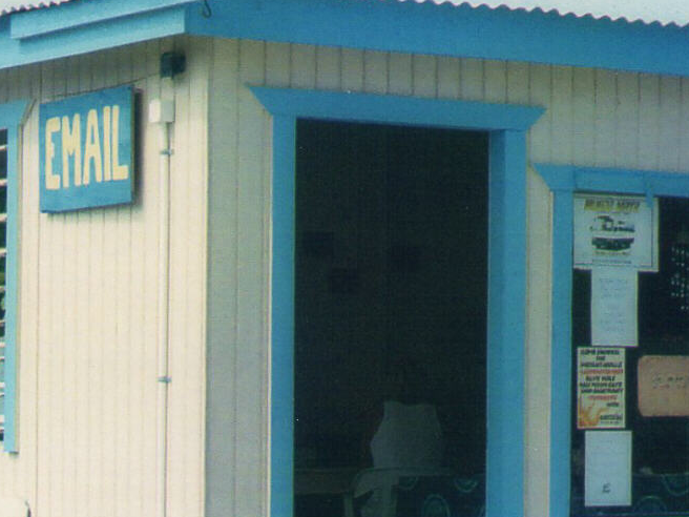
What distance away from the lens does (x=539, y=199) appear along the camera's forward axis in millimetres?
8435

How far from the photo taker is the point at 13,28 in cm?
832

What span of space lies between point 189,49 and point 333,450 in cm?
463

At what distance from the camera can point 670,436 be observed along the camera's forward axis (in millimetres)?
8740

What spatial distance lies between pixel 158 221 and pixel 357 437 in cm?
435

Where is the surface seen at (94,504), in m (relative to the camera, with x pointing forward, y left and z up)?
(8.34, 1.05, -1.03)

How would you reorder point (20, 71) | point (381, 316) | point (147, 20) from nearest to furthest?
point (147, 20) < point (20, 71) < point (381, 316)

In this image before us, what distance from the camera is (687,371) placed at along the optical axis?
878cm

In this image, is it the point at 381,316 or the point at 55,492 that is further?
the point at 381,316

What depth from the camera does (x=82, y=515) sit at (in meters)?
8.43

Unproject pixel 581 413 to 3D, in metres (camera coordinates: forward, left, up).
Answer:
(8.52, -1.01, -0.66)

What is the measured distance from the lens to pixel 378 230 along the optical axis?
12.4 meters

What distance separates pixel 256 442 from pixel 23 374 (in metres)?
1.53

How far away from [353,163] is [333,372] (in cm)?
129

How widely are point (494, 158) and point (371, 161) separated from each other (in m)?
4.03

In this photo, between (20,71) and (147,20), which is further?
(20,71)

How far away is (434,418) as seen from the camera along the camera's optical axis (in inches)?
409

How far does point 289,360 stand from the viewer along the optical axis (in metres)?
7.88

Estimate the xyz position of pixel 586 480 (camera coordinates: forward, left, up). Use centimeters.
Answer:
(849, -103, -95)

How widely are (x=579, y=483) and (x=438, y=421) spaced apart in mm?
2462

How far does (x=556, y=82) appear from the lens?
335 inches

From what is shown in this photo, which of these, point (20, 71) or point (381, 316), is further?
point (381, 316)

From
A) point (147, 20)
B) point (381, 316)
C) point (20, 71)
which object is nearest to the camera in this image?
point (147, 20)
